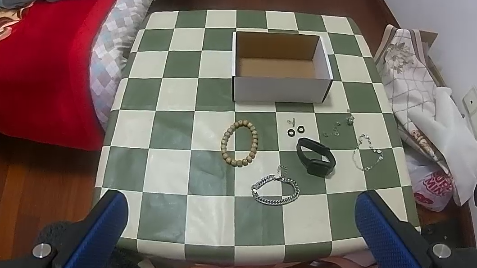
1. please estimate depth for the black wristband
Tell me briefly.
Roughly 18.3 inches from the viewpoint.
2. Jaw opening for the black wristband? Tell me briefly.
Something like 2.8 inches.
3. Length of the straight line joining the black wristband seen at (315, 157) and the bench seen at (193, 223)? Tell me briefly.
About 9.2 inches, straight-line.
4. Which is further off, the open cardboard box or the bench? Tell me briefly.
I'd go with the open cardboard box.
